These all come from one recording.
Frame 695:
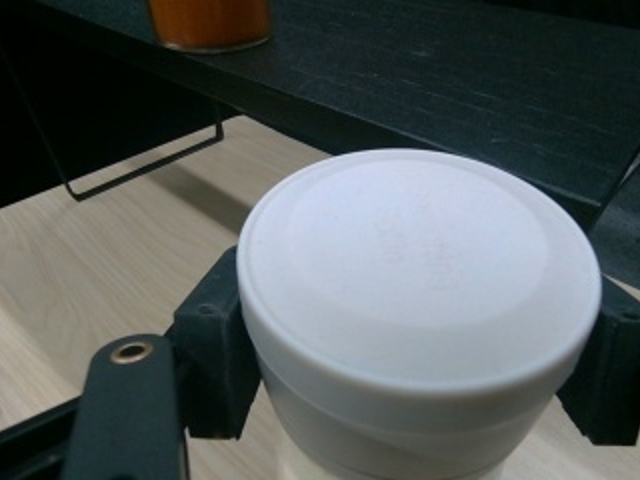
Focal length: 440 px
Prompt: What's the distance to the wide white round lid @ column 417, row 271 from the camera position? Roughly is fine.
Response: 7 centimetres

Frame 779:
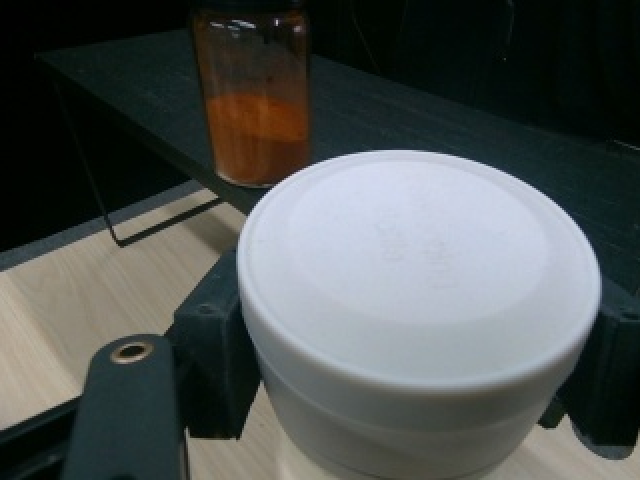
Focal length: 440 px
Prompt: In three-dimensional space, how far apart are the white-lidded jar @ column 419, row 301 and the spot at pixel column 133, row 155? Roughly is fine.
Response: 151 centimetres

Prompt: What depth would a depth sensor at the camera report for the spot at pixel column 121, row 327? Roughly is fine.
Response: 43 centimetres

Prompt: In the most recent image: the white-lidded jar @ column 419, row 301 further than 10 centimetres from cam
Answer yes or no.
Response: no

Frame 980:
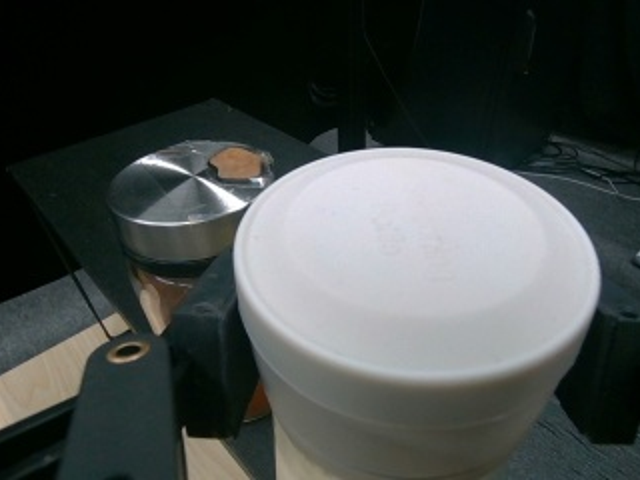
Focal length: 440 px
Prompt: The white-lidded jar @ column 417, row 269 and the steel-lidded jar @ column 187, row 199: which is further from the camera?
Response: the steel-lidded jar

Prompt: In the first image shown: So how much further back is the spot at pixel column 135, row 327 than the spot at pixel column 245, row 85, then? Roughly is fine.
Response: 18 centimetres

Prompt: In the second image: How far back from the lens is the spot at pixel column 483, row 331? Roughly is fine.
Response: 6 centimetres

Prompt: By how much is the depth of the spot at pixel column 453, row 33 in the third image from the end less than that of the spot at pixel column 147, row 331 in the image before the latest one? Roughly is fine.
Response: 20 centimetres

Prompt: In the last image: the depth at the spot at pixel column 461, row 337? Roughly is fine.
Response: 6 centimetres

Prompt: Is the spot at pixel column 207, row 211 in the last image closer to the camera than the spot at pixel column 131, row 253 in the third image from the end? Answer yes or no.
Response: yes

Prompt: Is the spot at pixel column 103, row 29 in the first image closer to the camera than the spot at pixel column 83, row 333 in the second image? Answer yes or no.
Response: yes

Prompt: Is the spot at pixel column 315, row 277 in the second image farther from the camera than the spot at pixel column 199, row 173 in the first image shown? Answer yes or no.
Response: no

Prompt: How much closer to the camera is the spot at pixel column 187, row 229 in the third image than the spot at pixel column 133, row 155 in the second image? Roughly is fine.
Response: 129 centimetres

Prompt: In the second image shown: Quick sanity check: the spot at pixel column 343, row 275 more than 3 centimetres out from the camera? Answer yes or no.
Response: yes

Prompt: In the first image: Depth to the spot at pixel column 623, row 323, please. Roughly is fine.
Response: 7 centimetres

